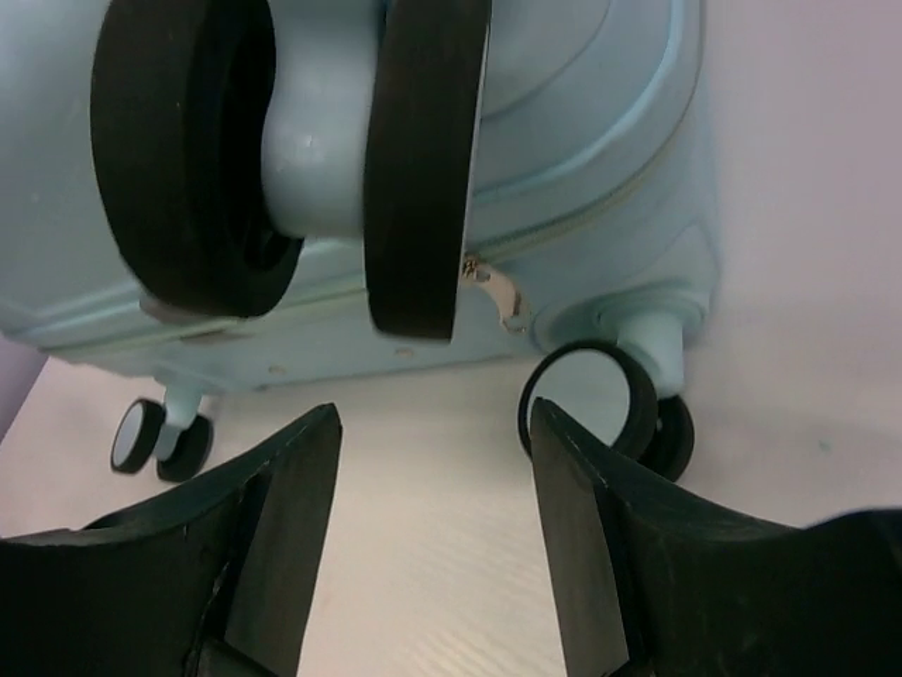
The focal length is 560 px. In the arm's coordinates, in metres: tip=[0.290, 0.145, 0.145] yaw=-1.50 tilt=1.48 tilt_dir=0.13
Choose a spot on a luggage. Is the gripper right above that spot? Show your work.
Luggage: at (589, 243)
Where the gripper would land: (598, 519)
Error right in the picture ≈ 0.041 m
Error up in the picture ≈ 0.066 m
Picture right, in the arm's axes = (cos(yaw), sin(yaw)) = (cos(-1.50), sin(-1.50)) = (0.071, -0.997)
Picture up, in the arm's axes = (-sin(yaw), cos(yaw)) = (0.997, 0.071)
Move = error right · picture right + error up · picture up = 0.041 · (0.071, -0.997) + 0.066 · (0.997, 0.071) = (0.069, -0.036) m
Goal = tip + move = (0.290, 0.145) + (0.069, -0.036) = (0.359, 0.109) m
Distance to move = √(0.069² + (-0.036)²) = 0.078 m
Lined up (within 0.02 m)? 0.078 ≥ 0.02, so no
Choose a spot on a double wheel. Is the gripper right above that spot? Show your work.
Double wheel: at (143, 437)
Where the gripper would land: (598, 519)
Error right in the picture ≈ -0.322 m
Error up in the picture ≈ 0.102 m
Picture right, in the arm's axes = (cos(yaw), sin(yaw)) = (cos(-1.50), sin(-1.50)) = (0.071, -0.997)
Picture up, in the arm's axes = (-sin(yaw), cos(yaw)) = (0.997, 0.071)
Move = error right · picture right + error up · picture up = -0.322 · (0.071, -0.997) + 0.102 · (0.997, 0.071) = (0.079, 0.328) m
Goal = tip + move = (0.290, 0.145) + (0.079, 0.328) = (0.369, 0.473) m
Distance to move = √(0.079² + 0.328²) = 0.337 m
Lined up (within 0.02 m)? 0.337 ≥ 0.02, so no
